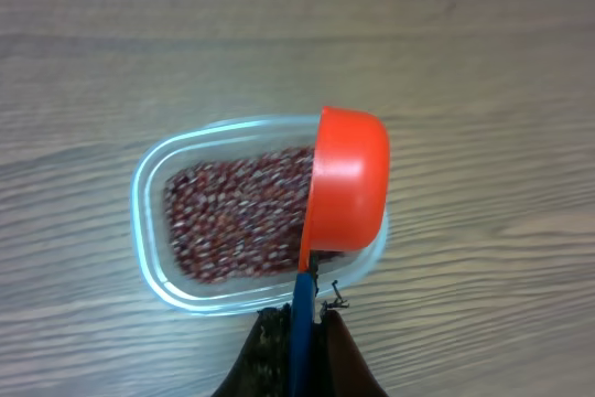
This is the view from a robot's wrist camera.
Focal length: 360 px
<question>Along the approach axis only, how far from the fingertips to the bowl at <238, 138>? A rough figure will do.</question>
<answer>0.16 m</answer>
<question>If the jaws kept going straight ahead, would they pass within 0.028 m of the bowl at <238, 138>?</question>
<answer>nope</answer>
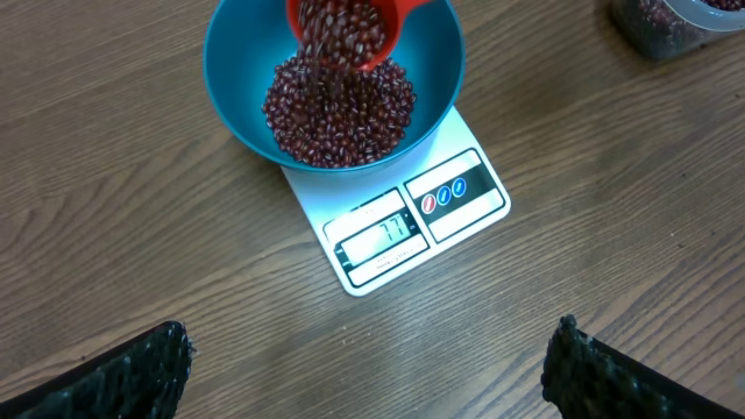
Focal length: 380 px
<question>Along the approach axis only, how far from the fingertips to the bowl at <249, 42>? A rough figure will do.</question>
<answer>0.23 m</answer>
